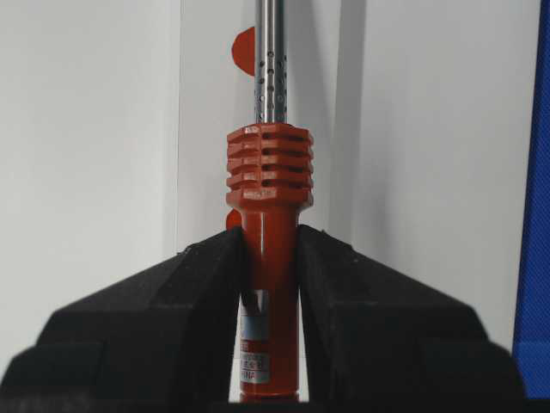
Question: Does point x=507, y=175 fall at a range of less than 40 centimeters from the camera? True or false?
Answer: true

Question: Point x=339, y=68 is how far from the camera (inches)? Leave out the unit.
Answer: 8.7

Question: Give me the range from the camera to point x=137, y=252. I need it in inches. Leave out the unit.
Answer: 8.7

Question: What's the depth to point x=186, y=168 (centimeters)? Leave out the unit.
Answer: 19.7

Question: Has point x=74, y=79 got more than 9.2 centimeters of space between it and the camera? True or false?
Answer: true

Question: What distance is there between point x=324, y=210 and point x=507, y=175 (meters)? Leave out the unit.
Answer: 0.083

